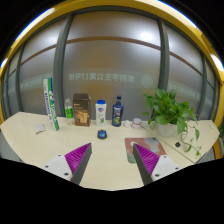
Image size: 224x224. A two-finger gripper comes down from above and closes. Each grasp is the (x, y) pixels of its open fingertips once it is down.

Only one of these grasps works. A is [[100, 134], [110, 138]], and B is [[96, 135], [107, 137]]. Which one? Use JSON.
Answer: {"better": "B", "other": "finger_hits_object"}

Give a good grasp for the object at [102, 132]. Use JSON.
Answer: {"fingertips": [[95, 135], [108, 135]]}

